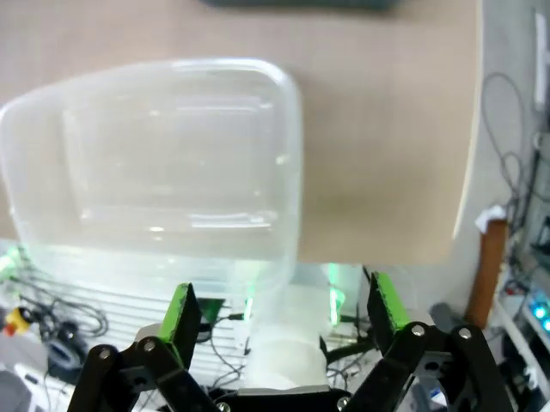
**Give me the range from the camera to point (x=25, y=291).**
About 0.625 m

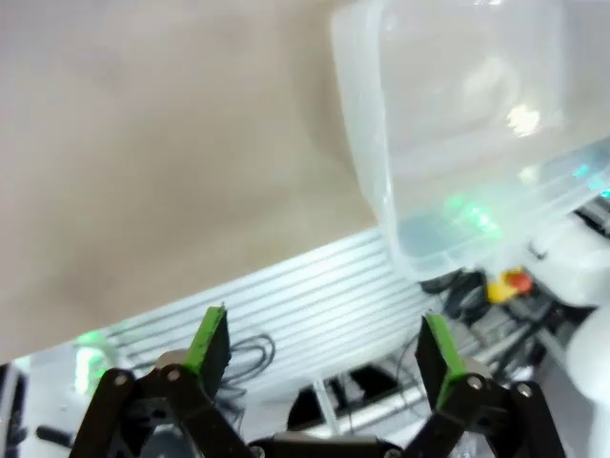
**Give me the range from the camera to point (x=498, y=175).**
About 0.351 m

